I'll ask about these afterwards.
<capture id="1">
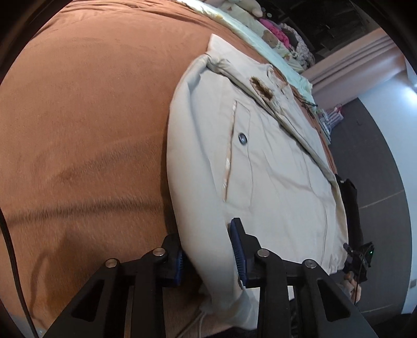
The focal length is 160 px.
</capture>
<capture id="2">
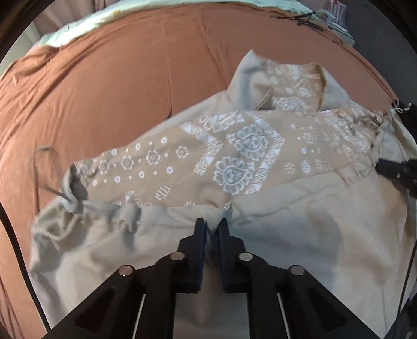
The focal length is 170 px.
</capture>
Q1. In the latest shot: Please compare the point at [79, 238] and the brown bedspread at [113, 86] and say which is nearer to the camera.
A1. The point at [79, 238]

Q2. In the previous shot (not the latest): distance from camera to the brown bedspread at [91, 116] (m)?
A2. 0.084 m

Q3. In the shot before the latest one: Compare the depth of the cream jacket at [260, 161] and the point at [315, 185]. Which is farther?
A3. The point at [315, 185]

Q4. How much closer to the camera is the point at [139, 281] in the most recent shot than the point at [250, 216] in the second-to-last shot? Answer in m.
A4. 0.081 m

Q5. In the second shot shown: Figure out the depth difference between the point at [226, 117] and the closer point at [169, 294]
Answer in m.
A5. 0.085 m

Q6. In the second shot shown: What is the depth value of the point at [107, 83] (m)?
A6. 0.198 m

